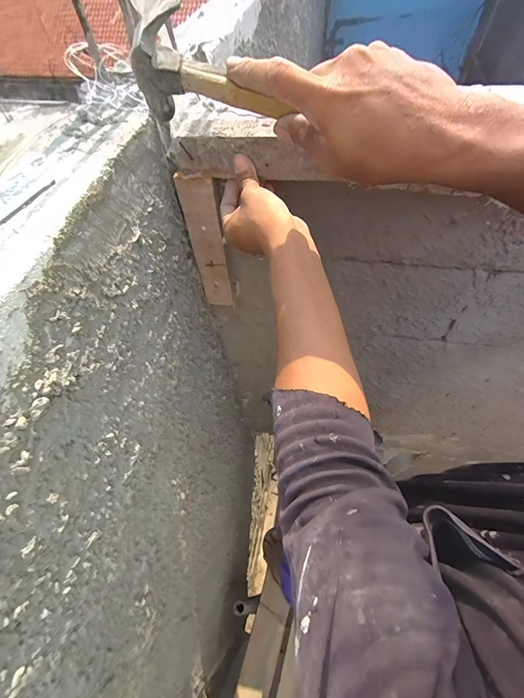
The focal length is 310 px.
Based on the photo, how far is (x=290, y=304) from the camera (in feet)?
1.024

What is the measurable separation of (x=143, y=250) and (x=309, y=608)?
37.1 centimetres

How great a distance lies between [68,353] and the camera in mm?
273

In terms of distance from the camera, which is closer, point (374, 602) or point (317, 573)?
point (374, 602)

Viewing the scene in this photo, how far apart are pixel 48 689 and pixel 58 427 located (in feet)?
0.872

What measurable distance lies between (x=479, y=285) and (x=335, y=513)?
1.571 ft

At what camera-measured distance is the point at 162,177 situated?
391mm

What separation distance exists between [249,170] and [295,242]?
0.115 meters

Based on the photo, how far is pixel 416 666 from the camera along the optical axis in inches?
5.74

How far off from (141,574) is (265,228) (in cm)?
52.5

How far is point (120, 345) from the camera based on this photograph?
34.5cm

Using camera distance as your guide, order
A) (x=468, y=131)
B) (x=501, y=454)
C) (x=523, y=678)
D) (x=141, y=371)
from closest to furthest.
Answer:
(x=523, y=678) → (x=468, y=131) → (x=141, y=371) → (x=501, y=454)

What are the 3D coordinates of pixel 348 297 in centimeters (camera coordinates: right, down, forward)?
(16.2, -9.6, 58.3)

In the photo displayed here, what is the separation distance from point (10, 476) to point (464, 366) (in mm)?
815

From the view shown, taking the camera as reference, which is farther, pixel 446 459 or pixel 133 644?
pixel 446 459

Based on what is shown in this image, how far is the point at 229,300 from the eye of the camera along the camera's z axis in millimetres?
579

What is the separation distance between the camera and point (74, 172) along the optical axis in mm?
290

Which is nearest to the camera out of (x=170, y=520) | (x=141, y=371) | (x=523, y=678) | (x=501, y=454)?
(x=523, y=678)

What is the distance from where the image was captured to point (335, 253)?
0.502 metres

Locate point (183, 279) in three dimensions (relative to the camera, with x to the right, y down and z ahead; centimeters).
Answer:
(-12.3, -10.9, 49.0)

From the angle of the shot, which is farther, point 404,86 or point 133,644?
point 133,644

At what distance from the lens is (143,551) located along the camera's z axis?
0.468 m

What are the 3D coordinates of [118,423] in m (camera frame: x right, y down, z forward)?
(-0.168, 0.087, 0.363)
